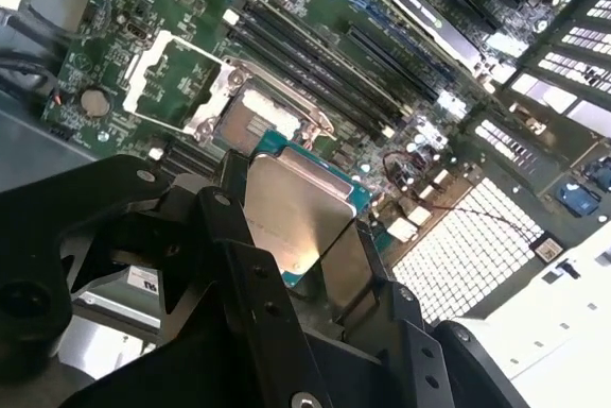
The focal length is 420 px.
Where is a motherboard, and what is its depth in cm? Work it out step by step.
Pixel: (362, 62)
Opposite edges: (48, 104), (476, 104)
Size in the image = 476 - 48 = 428 px
Real size ≈ 33.5 cm
Distance from the camera = focal length × real size / size in the image = 420 × 33.5 / 428 = 32.9 cm
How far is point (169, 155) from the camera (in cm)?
33.7
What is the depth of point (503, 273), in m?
0.278
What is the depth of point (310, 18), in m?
0.294
